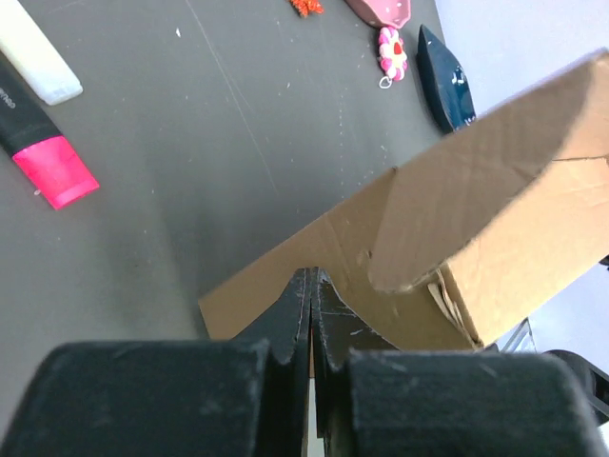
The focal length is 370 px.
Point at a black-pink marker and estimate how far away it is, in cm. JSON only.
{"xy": [34, 143], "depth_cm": 18.7}
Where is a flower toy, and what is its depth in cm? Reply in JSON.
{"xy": [394, 59], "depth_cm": 49.9}
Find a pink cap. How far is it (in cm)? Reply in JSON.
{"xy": [51, 164], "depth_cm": 19.1}
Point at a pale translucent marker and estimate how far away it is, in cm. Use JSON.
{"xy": [26, 47], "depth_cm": 19.6}
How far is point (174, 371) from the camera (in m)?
0.03
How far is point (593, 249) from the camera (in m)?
0.16
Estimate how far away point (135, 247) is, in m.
0.23
